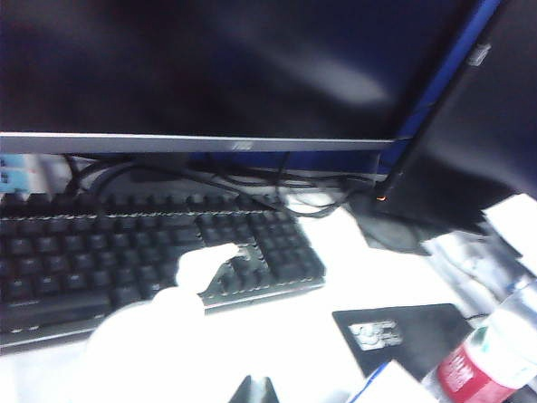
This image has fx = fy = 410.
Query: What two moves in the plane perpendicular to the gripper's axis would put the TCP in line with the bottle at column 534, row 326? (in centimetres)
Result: right by 20.9, down by 17.2
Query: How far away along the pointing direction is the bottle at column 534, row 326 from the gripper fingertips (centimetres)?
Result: 20.1
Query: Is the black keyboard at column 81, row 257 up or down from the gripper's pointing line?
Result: down
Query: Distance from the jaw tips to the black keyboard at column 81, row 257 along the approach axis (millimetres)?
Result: 217
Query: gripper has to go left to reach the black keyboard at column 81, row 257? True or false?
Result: true
